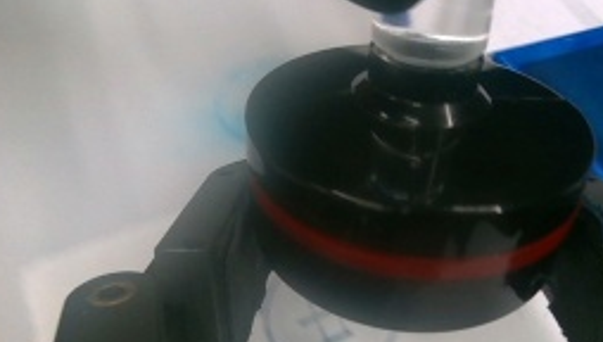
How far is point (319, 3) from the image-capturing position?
24.0 cm

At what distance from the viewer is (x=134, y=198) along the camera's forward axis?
6.87 inches

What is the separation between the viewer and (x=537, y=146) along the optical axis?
72mm

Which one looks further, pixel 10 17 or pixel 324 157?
pixel 10 17

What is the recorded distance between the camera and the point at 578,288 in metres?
0.077

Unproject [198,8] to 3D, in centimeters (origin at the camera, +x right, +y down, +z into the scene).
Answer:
(-4.4, -7.1, 23.2)

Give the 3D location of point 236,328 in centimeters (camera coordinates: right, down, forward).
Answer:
(-0.9, 2.3, 7.6)

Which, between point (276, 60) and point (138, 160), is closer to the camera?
point (138, 160)

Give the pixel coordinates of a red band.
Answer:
[416, 267]

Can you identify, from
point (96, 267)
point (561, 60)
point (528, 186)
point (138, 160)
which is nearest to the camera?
point (528, 186)

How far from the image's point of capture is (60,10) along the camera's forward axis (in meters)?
0.226

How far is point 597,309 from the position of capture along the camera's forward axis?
0.071 metres

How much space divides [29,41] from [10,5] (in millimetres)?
24

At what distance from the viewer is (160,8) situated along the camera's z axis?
231mm

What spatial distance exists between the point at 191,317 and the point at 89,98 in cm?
15.0

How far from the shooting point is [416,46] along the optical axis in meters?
0.065

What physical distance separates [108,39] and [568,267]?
0.196 m

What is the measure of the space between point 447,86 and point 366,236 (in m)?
0.023
